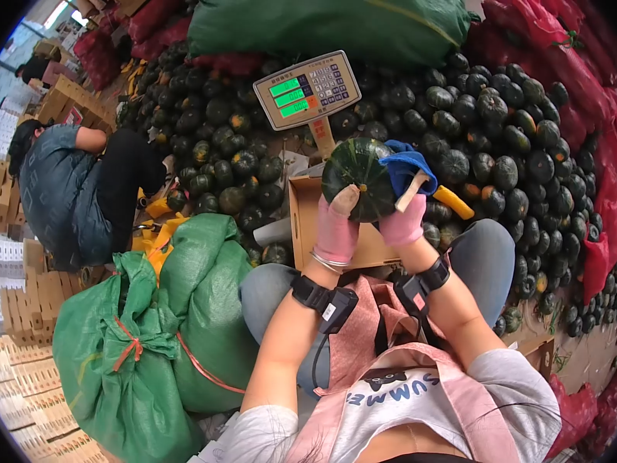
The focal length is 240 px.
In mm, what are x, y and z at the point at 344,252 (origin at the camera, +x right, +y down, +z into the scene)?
(47, 28, 310)

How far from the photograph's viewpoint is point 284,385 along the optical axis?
0.27m

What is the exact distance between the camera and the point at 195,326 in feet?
1.58

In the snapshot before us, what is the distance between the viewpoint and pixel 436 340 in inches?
15.15

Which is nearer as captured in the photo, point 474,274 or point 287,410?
point 287,410

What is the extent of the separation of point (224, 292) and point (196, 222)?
0.721 feet

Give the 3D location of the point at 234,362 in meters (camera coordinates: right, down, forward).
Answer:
(-0.180, 0.316, 0.491)

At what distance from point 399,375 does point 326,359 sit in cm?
15.8

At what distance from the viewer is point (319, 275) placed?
31.9cm

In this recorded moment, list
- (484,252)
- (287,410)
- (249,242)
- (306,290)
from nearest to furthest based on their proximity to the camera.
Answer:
(287,410), (306,290), (484,252), (249,242)

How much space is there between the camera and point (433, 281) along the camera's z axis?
0.30m

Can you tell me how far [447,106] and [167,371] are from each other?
1082mm

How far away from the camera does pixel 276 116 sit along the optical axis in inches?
20.10

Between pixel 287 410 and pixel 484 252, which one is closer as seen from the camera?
pixel 287 410

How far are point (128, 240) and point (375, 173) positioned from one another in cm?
92.2

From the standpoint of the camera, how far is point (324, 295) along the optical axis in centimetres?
32.0

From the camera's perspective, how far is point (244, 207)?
0.79 meters

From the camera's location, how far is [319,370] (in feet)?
1.25

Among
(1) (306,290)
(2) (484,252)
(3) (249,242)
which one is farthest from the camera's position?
(3) (249,242)

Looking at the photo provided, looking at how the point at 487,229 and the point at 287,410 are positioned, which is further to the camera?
the point at 487,229

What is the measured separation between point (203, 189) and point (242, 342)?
53.2 cm

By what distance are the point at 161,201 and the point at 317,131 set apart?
705mm

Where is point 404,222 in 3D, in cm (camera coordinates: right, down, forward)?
(12.1, -1.1, 28.0)
